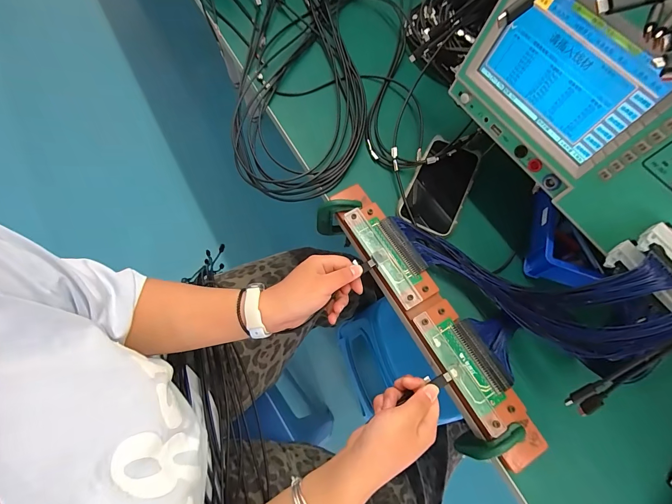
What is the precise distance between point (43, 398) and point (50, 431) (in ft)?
0.071

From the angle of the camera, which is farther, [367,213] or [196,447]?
[367,213]

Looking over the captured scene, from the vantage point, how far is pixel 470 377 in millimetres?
352

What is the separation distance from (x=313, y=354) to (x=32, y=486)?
3.002 ft

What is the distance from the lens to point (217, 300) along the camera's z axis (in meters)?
0.379

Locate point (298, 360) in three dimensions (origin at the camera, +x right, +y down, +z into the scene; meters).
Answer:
(-0.125, 0.358, 1.096)

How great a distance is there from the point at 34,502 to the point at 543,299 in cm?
41.8

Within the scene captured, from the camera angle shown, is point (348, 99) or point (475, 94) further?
point (348, 99)

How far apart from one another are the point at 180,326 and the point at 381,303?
44.3cm

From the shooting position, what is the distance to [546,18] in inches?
12.16

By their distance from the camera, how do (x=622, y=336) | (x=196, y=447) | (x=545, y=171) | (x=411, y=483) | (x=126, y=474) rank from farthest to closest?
(x=411, y=483) > (x=545, y=171) > (x=196, y=447) > (x=622, y=336) > (x=126, y=474)

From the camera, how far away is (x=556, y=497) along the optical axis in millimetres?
344

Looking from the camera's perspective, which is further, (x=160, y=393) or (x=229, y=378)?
(x=229, y=378)

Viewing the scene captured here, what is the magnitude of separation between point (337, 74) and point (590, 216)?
0.407 metres

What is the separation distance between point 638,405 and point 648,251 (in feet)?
0.693

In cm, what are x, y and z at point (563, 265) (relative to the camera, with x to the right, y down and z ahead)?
(25.6, 1.6, 37.1)

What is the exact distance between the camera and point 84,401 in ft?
0.779

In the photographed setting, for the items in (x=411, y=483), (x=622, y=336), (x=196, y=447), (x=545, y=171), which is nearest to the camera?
(x=622, y=336)

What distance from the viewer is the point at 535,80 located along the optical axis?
1.099ft

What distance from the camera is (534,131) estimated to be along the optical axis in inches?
13.97

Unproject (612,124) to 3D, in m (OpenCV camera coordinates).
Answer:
(0.250, -0.115, 0.299)

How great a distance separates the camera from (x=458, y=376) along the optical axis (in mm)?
350

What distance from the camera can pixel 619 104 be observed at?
0.948 ft
